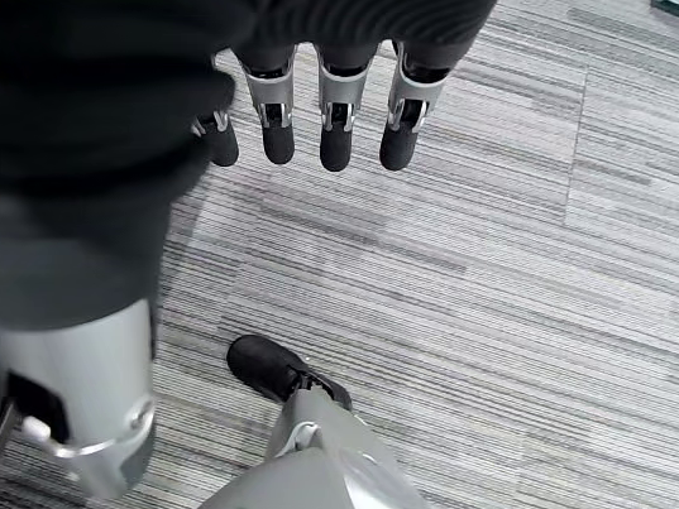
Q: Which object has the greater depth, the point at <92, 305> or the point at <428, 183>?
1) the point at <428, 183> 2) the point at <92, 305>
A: 1
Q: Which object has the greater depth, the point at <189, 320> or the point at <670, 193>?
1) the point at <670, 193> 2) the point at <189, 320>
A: 1
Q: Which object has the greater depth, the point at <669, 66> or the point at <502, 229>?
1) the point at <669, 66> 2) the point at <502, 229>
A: 1
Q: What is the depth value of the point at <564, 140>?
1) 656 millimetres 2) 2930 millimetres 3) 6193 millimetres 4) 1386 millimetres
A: 1
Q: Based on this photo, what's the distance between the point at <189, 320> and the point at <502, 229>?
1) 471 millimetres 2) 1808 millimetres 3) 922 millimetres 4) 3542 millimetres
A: 1
